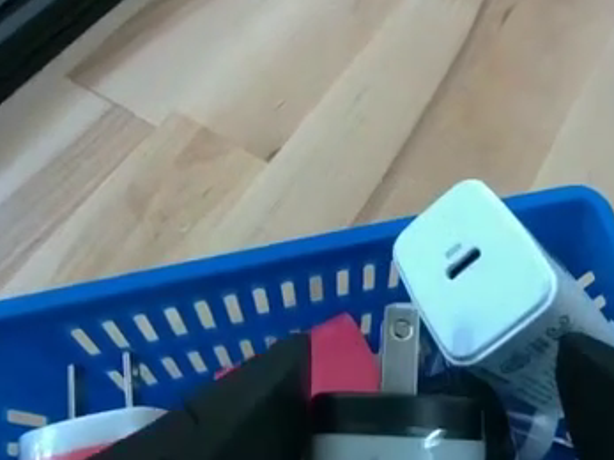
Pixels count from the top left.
Query: For the fingertips to meet the blue basket at pixel (211, 294), what sideways, vertical and forward/back shift is required, in millimetres? Roughly is fine. Reply in plain English.
Result: In the end effector's own frame, reaching the blue basket at pixel (211, 294) takes a move of 49 mm to the left, 3 mm up and 20 mm forward.
